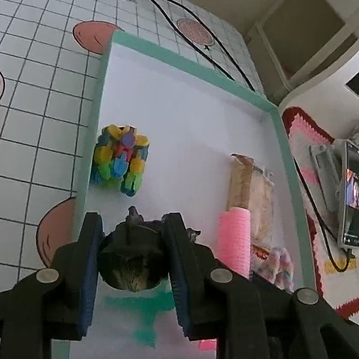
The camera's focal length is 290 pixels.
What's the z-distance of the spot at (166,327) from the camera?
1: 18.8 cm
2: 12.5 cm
1: 18.8 cm
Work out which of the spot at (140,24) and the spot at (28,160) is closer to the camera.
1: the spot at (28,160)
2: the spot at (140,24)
1: the spot at (28,160)
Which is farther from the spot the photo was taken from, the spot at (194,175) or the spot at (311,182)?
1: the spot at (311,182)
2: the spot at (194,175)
1: the spot at (311,182)
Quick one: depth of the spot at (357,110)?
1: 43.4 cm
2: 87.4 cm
1: 43.4 cm
